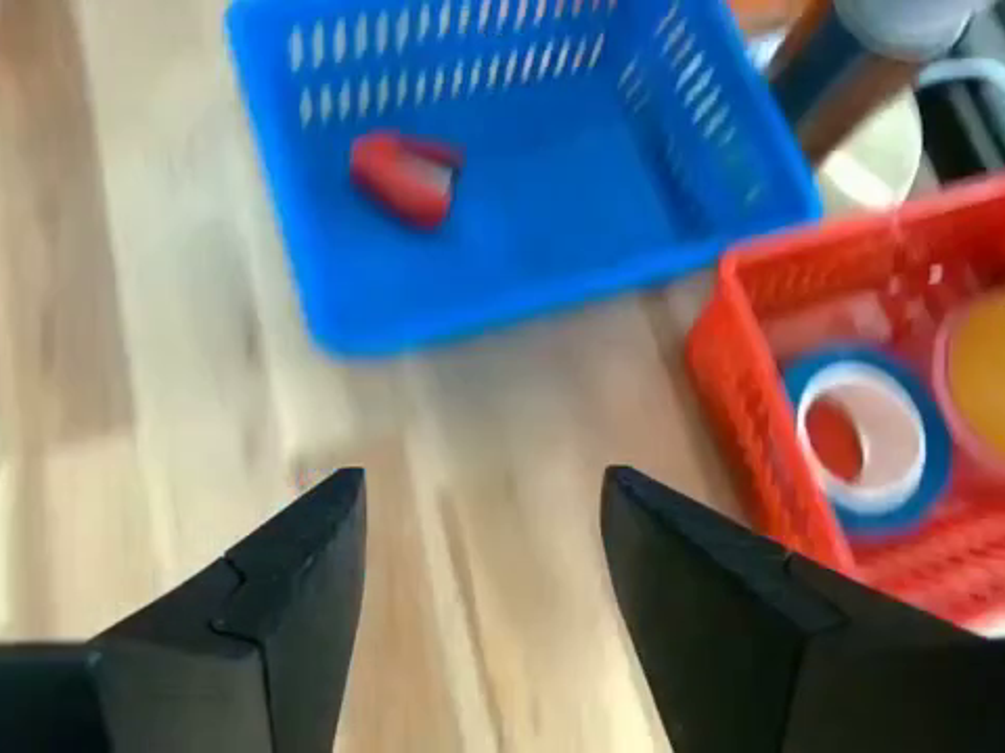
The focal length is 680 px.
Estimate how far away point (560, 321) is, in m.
0.24
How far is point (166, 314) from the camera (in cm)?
22.7
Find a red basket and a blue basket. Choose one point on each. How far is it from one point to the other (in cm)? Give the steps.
Red basket: pixel (968, 239), depth ≈ 22.7 cm
Blue basket: pixel (599, 103), depth ≈ 26.1 cm
Difference across the image ≈ 13.1 cm
Depth difference = 26.1 - 22.7 = 3.4 cm
Distance = √(difference across the image² + depth difference²) = √(13.1² + 3.4²) = 13.5 cm
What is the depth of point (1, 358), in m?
0.22
